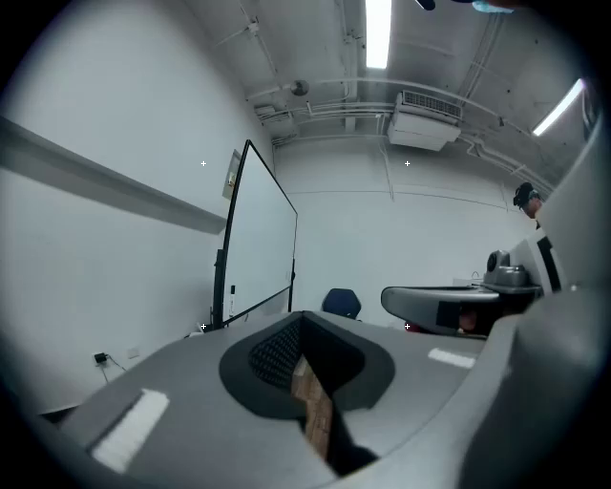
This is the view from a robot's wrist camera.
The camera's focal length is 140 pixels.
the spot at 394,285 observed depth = 164 cm
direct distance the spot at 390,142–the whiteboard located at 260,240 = 235 cm
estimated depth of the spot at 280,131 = 192 cm
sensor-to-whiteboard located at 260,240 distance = 85 cm
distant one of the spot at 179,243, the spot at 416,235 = The spot at 416,235
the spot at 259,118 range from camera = 162 cm
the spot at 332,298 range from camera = 161 cm
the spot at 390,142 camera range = 173 cm
